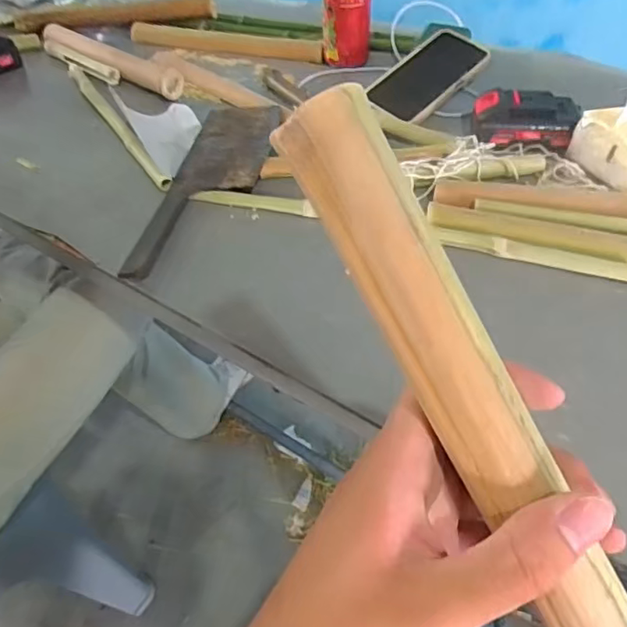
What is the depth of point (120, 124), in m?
0.669
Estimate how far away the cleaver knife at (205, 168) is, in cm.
58.5
